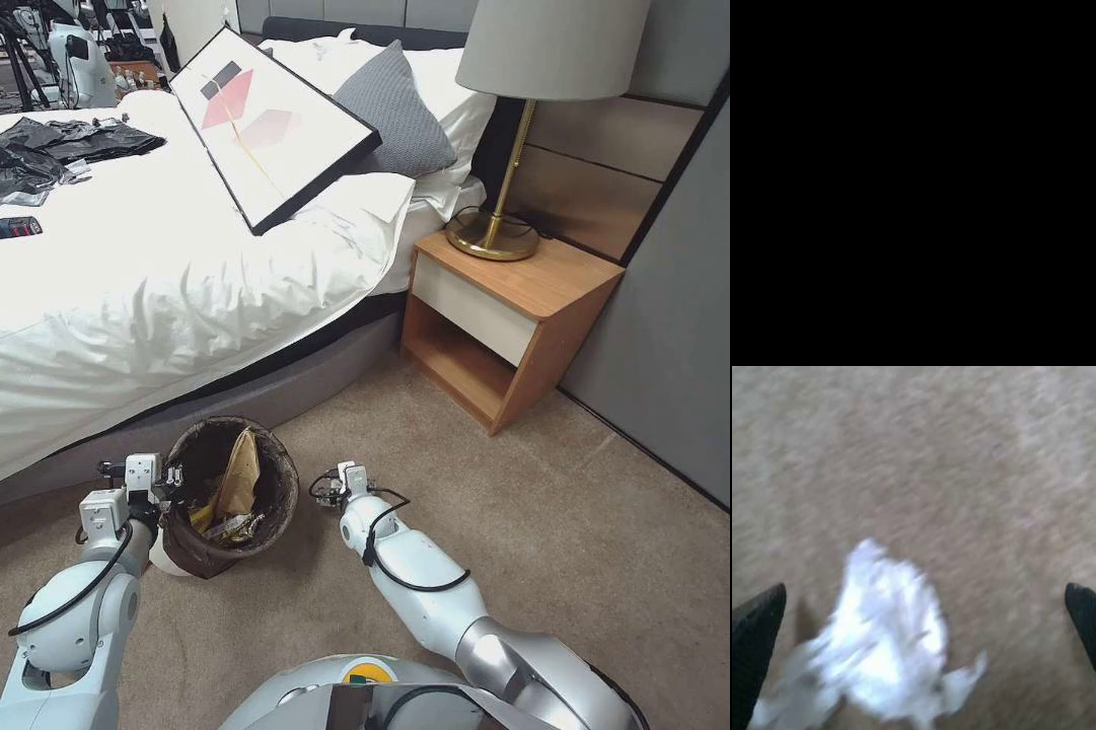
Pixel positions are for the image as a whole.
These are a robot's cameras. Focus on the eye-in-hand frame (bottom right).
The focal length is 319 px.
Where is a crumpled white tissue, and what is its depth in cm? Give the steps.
Position in the image: (876, 648)
Edge pixels: (816, 635), (945, 714)
Apparent span = sqrt((945 - 816)^2 + (714 - 635)^2) = 151 px
Actual span: about 5.7 cm
Depth = focal length * actual span / apparent span = 319 * 5.7 / 151 = 12.0 cm
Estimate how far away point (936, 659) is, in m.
0.125
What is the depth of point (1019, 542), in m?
0.134
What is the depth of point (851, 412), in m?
0.150
